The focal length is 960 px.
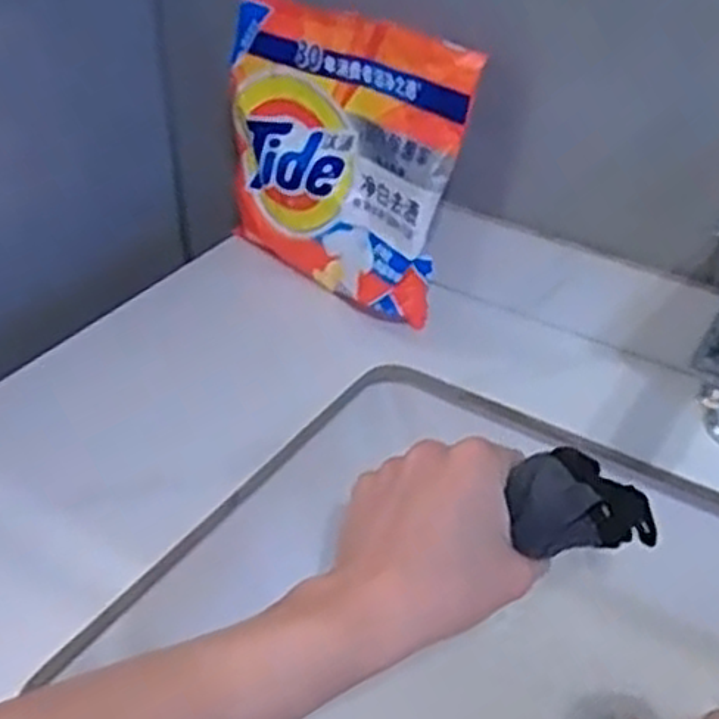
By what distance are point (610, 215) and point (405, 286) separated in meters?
0.235

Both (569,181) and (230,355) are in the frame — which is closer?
(230,355)

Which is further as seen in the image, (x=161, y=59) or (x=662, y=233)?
(x=662, y=233)

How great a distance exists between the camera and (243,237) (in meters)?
0.735

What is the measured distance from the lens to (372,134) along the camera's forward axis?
61.5 cm

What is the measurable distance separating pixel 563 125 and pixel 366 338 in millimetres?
239

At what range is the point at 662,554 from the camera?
0.589m

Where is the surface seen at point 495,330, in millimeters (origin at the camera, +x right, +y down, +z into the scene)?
(92, -19, 641)

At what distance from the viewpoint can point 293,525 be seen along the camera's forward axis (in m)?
0.606

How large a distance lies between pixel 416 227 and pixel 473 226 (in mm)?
72

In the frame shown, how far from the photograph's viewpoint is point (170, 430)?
559mm

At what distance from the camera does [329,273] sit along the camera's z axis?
2.200 feet

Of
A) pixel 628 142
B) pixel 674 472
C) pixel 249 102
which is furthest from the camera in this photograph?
pixel 628 142

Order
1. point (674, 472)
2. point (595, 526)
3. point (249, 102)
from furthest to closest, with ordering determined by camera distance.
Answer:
point (249, 102) → point (674, 472) → point (595, 526)

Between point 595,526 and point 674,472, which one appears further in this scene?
point 674,472

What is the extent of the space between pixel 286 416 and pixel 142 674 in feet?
0.718

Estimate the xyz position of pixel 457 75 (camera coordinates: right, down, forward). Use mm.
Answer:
(58, -167, 561)

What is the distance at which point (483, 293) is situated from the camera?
2.169 feet

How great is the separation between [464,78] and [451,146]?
0.040 m

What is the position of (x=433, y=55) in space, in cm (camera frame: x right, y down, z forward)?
(4.4, -17.9, 56.2)

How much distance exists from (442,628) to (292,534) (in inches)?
7.55

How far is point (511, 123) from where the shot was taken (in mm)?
726

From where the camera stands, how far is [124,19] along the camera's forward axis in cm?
67.2
